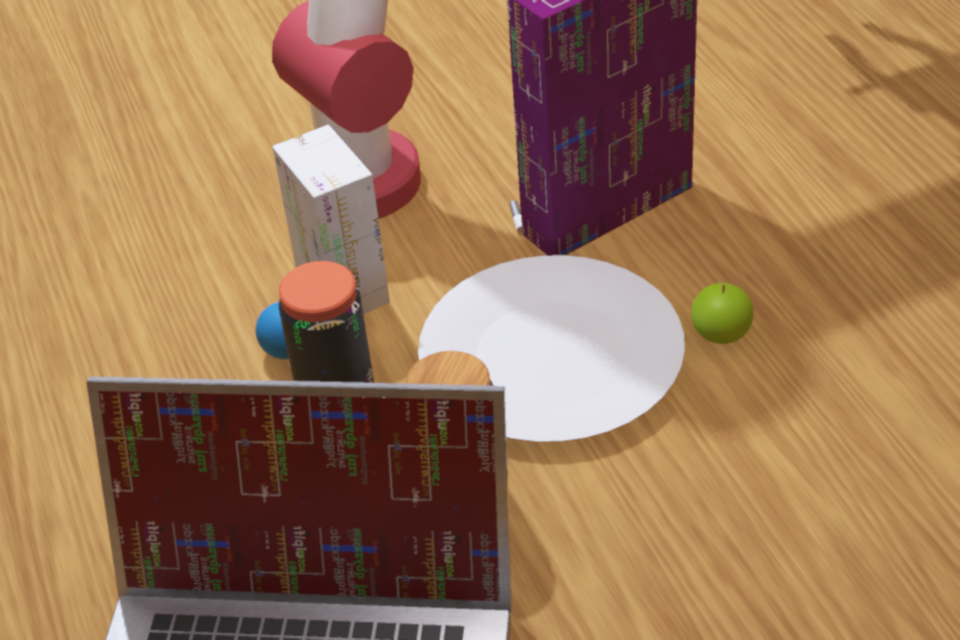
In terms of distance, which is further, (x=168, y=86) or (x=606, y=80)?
(x=168, y=86)

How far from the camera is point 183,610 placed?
1.378 m

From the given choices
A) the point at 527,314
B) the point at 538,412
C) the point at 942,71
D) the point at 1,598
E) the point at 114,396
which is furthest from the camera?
the point at 942,71

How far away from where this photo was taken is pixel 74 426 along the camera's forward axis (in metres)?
1.562

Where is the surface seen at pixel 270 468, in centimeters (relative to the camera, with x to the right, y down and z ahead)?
(-17.0, 12.0, 132.3)

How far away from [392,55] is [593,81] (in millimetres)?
216

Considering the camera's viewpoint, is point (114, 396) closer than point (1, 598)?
Yes

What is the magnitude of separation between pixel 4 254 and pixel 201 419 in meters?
0.552

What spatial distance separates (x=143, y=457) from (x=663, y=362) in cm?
50.4

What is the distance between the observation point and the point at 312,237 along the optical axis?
1.587 m

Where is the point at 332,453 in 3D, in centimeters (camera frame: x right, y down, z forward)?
(-11.8, 10.7, 131.0)

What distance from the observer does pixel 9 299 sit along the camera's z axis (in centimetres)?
170.3

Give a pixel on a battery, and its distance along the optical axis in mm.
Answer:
[516,215], 1731 mm

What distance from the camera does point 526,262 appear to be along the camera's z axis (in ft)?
5.457

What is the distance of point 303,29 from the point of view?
1.667 m

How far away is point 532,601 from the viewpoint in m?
1.375

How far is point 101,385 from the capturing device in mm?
1308

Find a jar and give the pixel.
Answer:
(324, 324)

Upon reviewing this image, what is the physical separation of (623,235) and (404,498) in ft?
1.646
